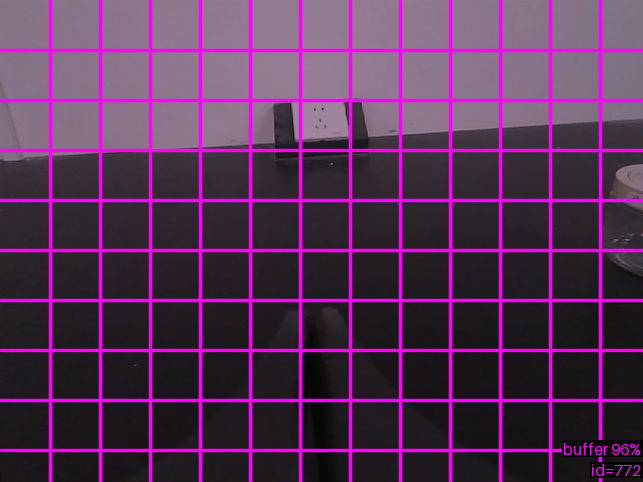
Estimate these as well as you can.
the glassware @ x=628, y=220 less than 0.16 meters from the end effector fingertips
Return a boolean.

False

